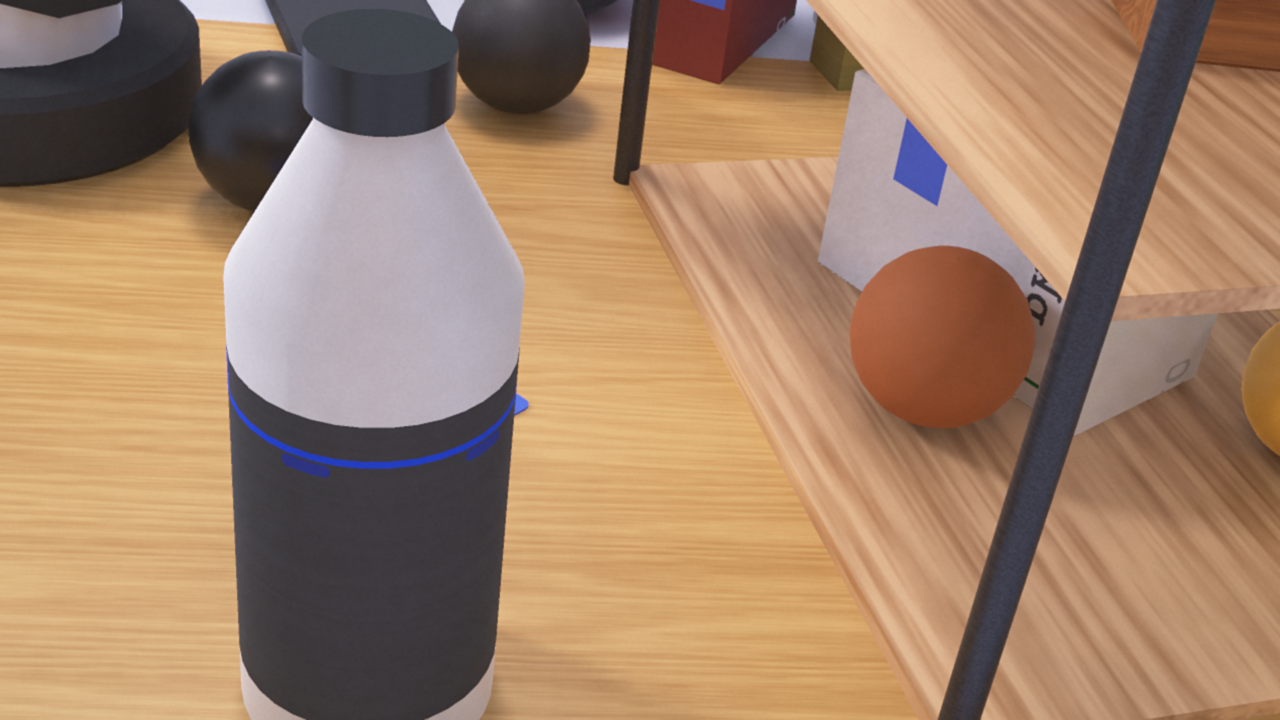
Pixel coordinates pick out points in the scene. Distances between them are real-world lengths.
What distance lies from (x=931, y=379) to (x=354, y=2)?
0.37 metres

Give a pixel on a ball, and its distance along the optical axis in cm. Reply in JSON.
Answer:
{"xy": [248, 124], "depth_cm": 55.6}

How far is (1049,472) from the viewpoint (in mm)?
353

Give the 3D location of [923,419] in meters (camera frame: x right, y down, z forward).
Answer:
(0.086, 0.018, 0.502)

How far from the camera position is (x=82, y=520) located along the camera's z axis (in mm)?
453

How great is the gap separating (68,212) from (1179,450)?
1.270ft

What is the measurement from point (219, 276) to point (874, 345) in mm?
224

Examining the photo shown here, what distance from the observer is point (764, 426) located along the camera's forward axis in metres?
0.52

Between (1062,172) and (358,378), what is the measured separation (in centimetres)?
16.8

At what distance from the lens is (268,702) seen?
0.39 meters

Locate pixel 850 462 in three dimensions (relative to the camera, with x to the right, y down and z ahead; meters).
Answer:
(0.064, 0.031, 0.502)

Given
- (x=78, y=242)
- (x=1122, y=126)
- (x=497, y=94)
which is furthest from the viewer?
(x=497, y=94)

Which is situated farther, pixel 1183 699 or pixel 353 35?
pixel 1183 699

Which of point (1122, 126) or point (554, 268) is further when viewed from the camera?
point (554, 268)

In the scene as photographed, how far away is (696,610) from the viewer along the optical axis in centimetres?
45.0

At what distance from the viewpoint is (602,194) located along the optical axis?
0.63 m

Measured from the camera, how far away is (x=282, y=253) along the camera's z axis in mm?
325

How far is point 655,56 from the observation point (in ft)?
2.40
